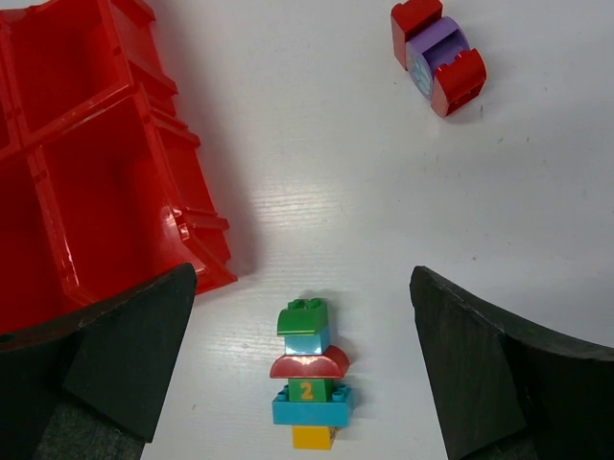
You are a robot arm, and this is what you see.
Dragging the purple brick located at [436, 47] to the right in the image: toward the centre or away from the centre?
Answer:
away from the centre
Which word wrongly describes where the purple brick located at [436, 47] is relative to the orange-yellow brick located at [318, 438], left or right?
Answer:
left
